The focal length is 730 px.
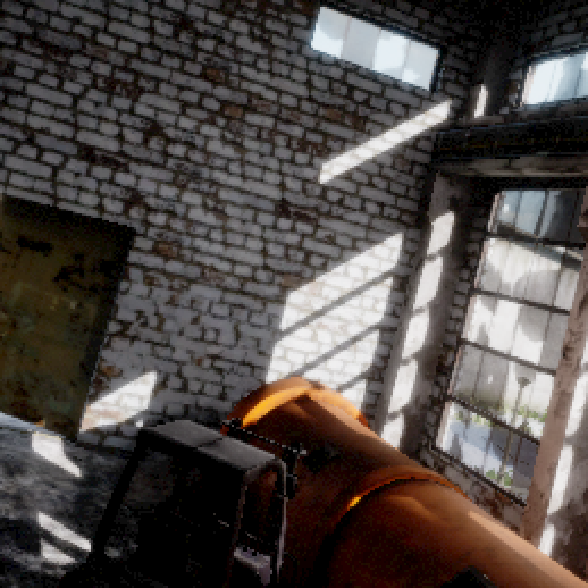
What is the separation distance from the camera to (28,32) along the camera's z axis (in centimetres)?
1140

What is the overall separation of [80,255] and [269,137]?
161 inches

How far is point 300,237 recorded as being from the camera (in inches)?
543

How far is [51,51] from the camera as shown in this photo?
38.0 ft

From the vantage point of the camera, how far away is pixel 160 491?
31.6 ft

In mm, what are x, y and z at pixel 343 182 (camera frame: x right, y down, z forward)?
(913, -2231, 13948)

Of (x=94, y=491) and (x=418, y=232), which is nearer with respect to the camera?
(x=94, y=491)

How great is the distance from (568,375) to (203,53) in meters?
7.83

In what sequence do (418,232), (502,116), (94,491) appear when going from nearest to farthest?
1. (94,491)
2. (502,116)
3. (418,232)

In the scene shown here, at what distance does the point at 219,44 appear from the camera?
1263 cm

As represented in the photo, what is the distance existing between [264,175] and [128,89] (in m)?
2.96

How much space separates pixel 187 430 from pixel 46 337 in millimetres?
7144

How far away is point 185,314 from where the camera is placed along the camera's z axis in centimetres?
1320

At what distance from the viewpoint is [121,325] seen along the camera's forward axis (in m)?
12.8

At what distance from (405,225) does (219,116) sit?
4.33m

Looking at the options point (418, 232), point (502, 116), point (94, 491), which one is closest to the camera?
point (94, 491)

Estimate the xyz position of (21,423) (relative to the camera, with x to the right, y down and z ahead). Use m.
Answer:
(-5.23, 2.36, 13.94)

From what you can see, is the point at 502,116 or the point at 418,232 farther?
the point at 418,232

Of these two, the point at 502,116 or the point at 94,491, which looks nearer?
the point at 94,491

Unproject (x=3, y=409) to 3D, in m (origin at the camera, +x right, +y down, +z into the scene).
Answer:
(-5.34, 2.02, 13.29)

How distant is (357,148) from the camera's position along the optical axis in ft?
45.7

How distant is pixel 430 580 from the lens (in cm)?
696

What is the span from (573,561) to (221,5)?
10190 millimetres
